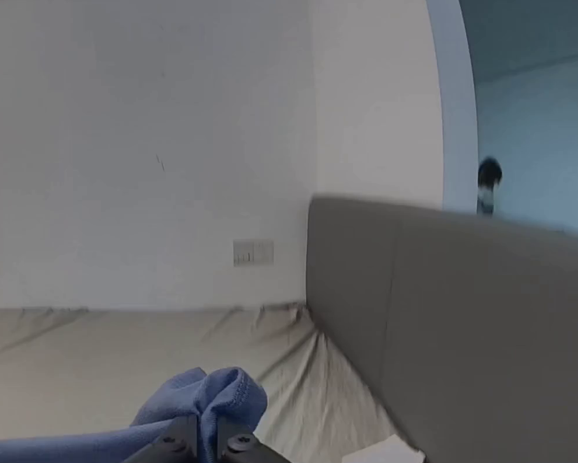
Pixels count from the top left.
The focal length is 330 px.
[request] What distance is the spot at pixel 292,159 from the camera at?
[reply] 144.4 centimetres.
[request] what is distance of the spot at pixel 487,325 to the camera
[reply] The spot at pixel 487,325 sits about 46.1 centimetres away.
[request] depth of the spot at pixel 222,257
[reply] I'd say 141.8 centimetres.
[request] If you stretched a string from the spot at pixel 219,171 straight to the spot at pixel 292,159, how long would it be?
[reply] They're about 32.3 centimetres apart.
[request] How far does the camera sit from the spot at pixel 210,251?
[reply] That's 140.2 centimetres.
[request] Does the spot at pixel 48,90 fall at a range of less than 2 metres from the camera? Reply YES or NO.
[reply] YES.
